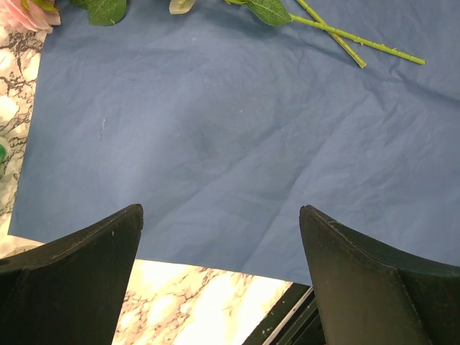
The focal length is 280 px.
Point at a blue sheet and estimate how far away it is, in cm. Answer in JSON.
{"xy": [221, 120], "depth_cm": 29.9}
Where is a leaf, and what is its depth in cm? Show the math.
Location: (104, 12)
Edges: (88, 12), (125, 12)
Apparent span = 125 − 88 = 37 px
Real span ≈ 3.3 cm
Depth = focal length × real span ÷ apparent span = 280 × 3.3 ÷ 37 = 25.0 cm
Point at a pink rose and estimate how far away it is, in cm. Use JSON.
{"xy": [23, 16], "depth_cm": 23.0}
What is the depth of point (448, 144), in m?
0.35
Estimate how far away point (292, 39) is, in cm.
30.0
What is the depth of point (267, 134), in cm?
31.1
